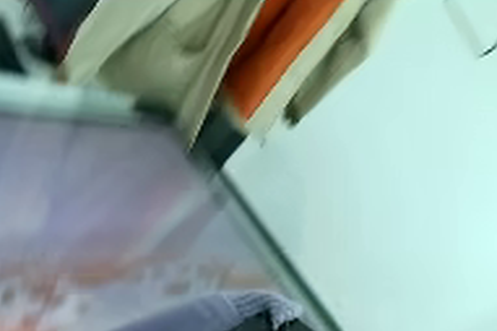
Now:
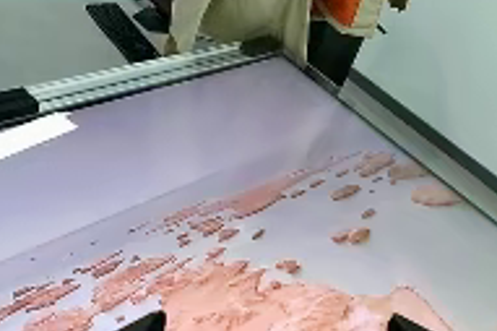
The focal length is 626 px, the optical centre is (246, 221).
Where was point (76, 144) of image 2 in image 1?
out of view
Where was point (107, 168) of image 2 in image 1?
out of view
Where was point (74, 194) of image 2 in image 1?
out of view
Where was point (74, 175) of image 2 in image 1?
out of view
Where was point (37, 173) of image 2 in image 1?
out of view
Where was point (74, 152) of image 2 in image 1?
out of view
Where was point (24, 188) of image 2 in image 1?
out of view
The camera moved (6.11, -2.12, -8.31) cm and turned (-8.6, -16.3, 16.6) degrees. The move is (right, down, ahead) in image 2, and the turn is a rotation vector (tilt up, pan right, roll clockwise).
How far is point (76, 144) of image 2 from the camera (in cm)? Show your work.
In image 1: out of view, so can't triangulate
Depth by eye ≈ 97.8 cm
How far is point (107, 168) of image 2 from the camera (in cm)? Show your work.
In image 1: out of view, so can't triangulate
Depth by eye ≈ 95.8 cm
